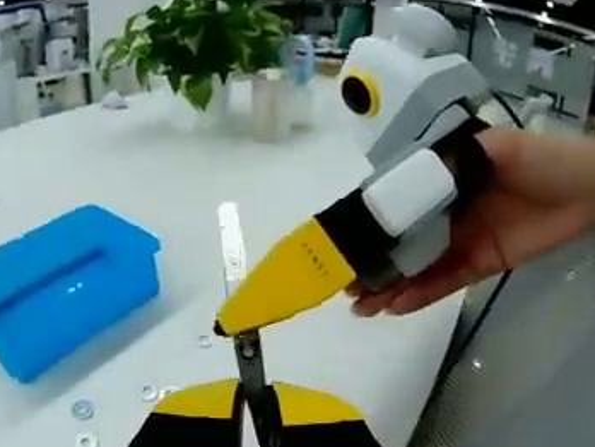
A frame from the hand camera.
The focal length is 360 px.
Question: pixel (204, 84) further than 10 inches from cam
Answer: Yes

Question: What is the distance between the camera and pixel (60, 238)?
Answer: 11.9 inches

Question: Relative to pixel (537, 146), how far back does pixel (217, 151) sit?
Answer: 19.2 inches

Question: If I'm looking through this camera, how far away is pixel (387, 52)?
Answer: 6.7 inches

Question: Need to know the nearer one: pixel (52, 252) or pixel (146, 172).
Answer: Pixel (52, 252)

